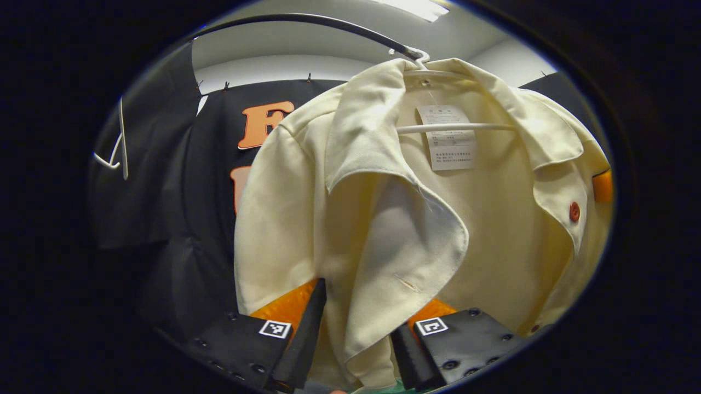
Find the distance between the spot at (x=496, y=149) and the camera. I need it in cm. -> approx. 11.2 centimeters
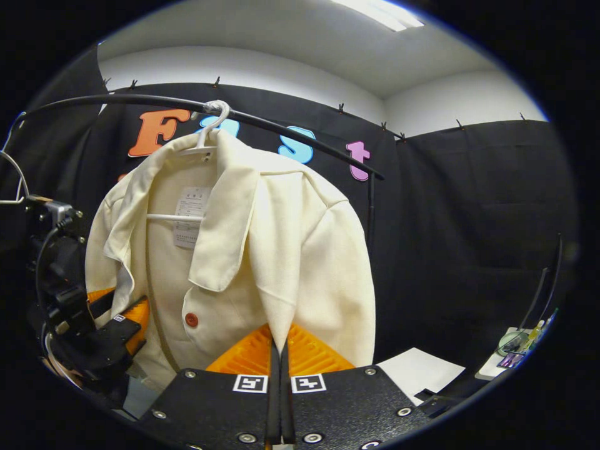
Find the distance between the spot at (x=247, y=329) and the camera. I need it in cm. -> approx. 15.4 centimeters
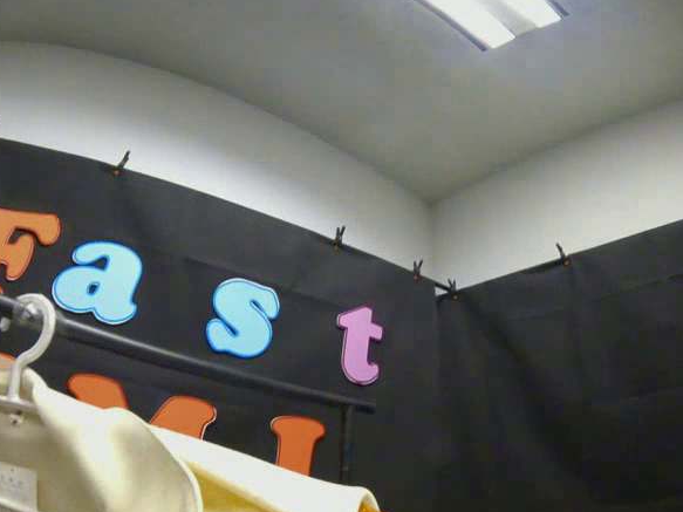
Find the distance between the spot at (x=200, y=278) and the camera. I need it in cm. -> approx. 106.5 centimeters
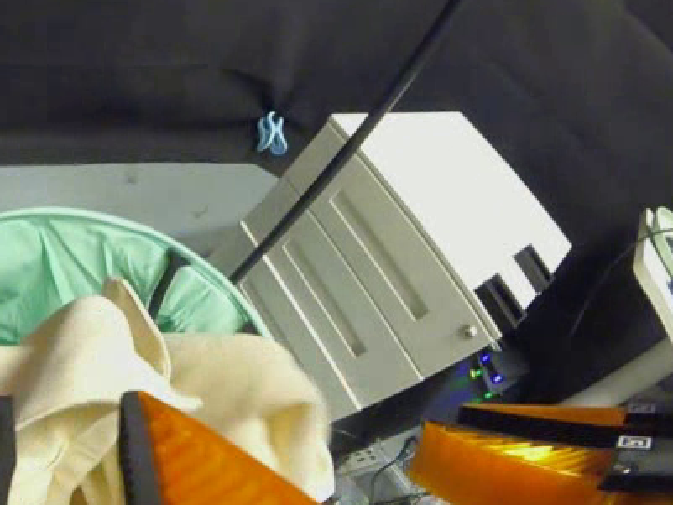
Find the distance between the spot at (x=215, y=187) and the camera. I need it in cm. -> approx. 120.1 centimeters
